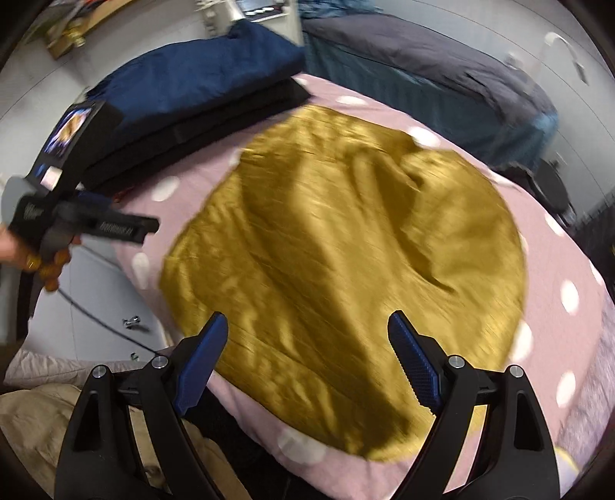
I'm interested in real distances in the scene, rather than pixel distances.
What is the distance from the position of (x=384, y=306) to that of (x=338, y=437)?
5.51 inches

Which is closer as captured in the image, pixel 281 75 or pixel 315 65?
pixel 281 75

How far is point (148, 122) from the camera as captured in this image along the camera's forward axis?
324 mm

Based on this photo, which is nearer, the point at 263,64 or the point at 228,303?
the point at 228,303

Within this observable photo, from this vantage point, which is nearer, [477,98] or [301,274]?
[301,274]

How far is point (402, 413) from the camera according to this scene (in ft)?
0.460

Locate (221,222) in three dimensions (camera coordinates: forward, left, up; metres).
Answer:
(0.329, 0.123, 0.039)

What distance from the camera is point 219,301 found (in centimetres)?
28.3

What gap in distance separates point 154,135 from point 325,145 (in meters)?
0.351

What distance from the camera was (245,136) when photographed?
47.2 cm

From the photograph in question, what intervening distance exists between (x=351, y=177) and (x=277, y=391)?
26.0 cm

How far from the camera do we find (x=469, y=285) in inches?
8.65

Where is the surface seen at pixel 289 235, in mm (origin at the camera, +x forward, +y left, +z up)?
(245, 17, 13)

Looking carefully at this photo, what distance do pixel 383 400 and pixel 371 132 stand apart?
1.038ft

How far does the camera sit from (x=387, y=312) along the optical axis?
19.7 centimetres

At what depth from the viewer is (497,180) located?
0.355 metres

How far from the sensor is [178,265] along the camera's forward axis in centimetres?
32.3

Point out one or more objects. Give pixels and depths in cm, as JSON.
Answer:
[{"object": "shiny gold garment", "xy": [345, 245], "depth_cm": 23.5}]
